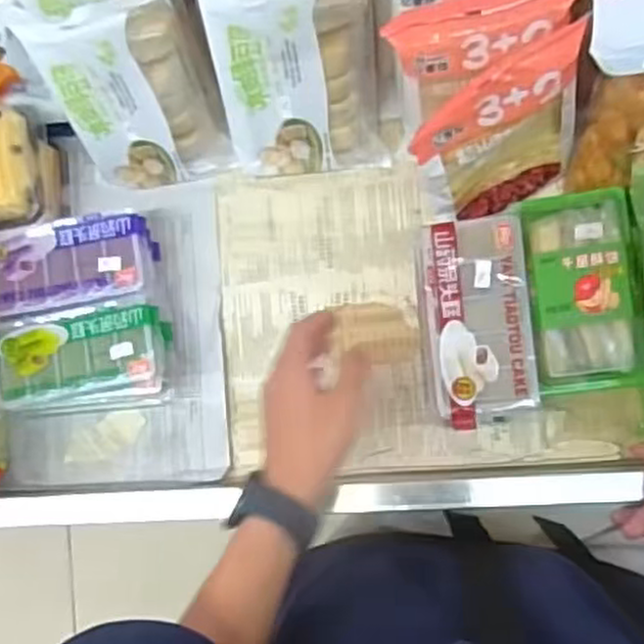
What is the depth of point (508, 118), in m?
0.55
